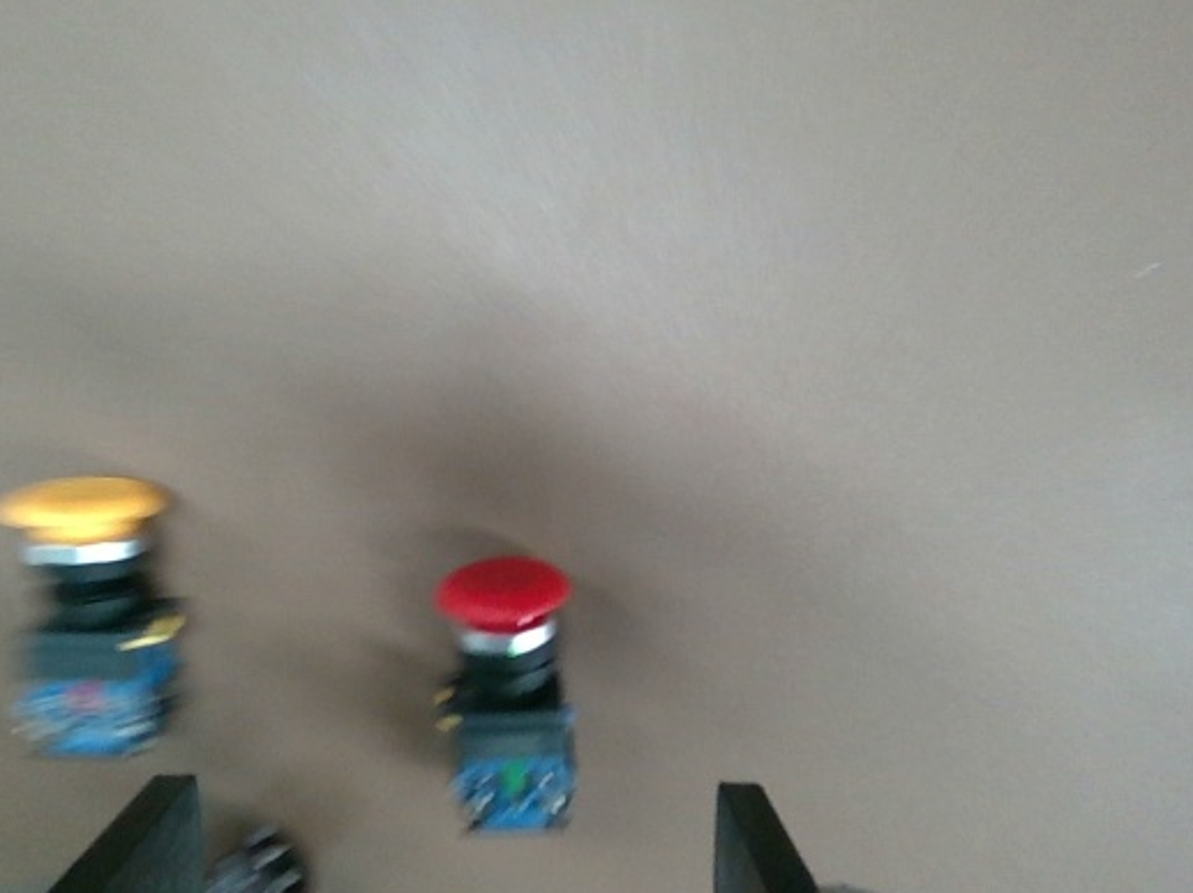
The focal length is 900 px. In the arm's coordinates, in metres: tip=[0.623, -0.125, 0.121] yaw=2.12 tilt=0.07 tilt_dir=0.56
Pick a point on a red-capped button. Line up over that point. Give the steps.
Red-capped button: pixel (497, 594)
Spot straight below the gripper: (483, 628)
Gap right in the picture ~ 0.004 m
Gap up in the picture ~ 0.009 m
Picture right, in the arm's axes = (cos(yaw), sin(yaw)) = (cos(2.12), sin(2.12)) = (-0.522, 0.853)
Picture up, in the arm's axes = (-sin(yaw), cos(yaw)) = (-0.853, -0.522)
Move = gap right * picture right + gap up * picture up = 0.004 * (-0.522, 0.853) + 0.009 * (-0.853, -0.522) = (-0.010, -0.001) m
Target = tip + move = (0.623, -0.125) + (-0.010, -0.001) = (0.613, -0.126) m
Length of the move = sqrt((-0.010)**2 + (-0.001)**2) = 0.010 m
Lined up to begin with (within 0.02 m)? 0.010 < 0.02, so yes
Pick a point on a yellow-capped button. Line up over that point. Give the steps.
Yellow-capped button: pixel (70, 511)
Spot straight below the gripper: (483, 628)
Gap right in the picture ~ -0.114 m
Gap up in the picture ~ 0.036 m
Picture right, in the arm's axes = (cos(yaw), sin(yaw)) = (cos(2.12), sin(2.12)) = (-0.522, 0.853)
Picture up, in the arm's axes = (-sin(yaw), cos(yaw)) = (-0.853, -0.522)
Move = gap right * picture right + gap up * picture up = -0.114 * (-0.522, 0.853) + 0.036 * (-0.853, -0.522) = (0.029, -0.116) m
Target = tip + move = (0.623, -0.125) + (0.029, -0.116) = (0.652, -0.241) m
Length of the move = sqrt(0.029**2 + (-0.116)**2) = 0.120 m
Lined up to begin with (within 0.02 m)? 0.120 >= 0.02, so no
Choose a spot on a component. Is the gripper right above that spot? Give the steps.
Component: pixel (506, 714)
Spot straight below the gripper: (483, 628)
Gap right in the picture ~ 0.007 m
Gap up in the picture ~ -0.027 m
Picture right, in the arm's axes = (cos(yaw), sin(yaw)) = (cos(2.12), sin(2.12)) = (-0.522, 0.853)
Picture up, in the arm's axes = (-sin(yaw), cos(yaw)) = (-0.853, -0.522)
Move = gap right * picture right + gap up * picture up = 0.007 * (-0.522, 0.853) + (-0.027) * (-0.853, -0.522) = (0.019, 0.020) m
Target = tip + move = (0.623, -0.125) + (0.019, 0.020) = (0.642, -0.105) m
Length of the move = sqrt(0.019**2 + 0.020**2) = 0.028 m
Lined up (within 0.02 m)? 0.028 >= 0.02, so no
